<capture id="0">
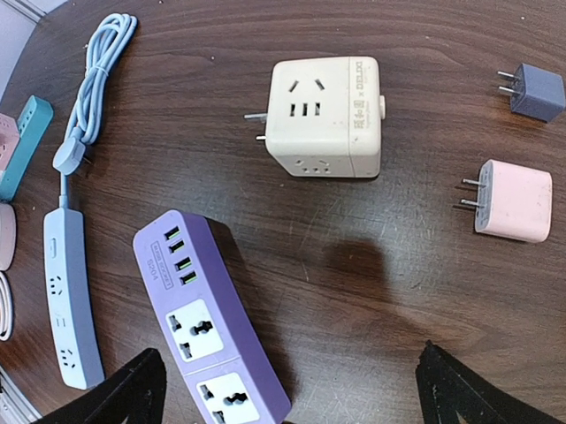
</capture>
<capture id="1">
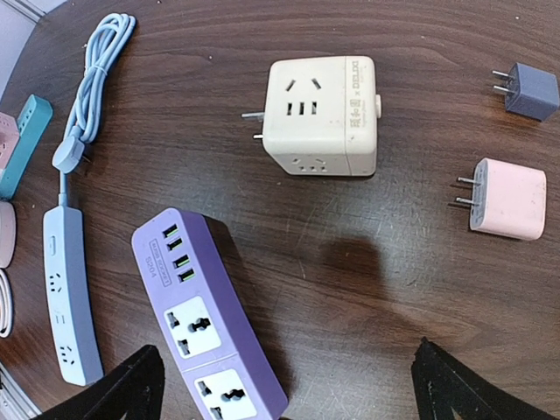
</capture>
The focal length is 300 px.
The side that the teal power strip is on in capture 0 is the left.
